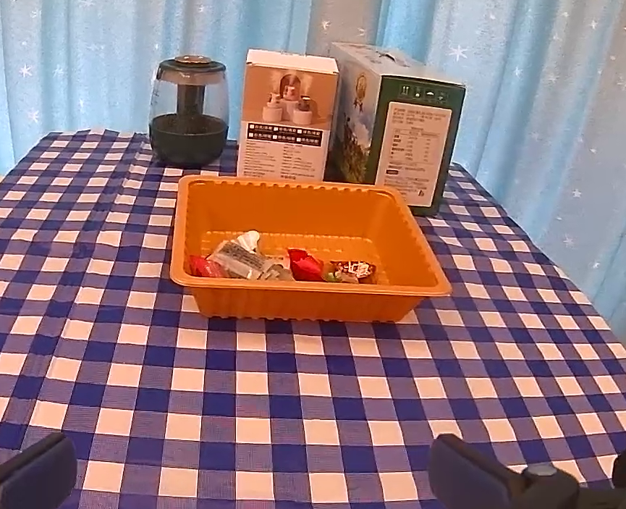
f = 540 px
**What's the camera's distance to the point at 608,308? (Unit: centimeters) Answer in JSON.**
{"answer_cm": 120.3}

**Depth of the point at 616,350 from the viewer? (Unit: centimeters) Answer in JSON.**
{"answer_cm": 58.7}

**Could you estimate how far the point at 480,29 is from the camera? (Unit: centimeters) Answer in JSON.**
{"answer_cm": 91.6}

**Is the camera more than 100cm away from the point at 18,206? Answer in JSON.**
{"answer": false}

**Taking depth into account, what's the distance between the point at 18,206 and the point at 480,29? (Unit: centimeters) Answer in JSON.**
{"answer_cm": 83.8}

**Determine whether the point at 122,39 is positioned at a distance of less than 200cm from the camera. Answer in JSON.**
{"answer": true}

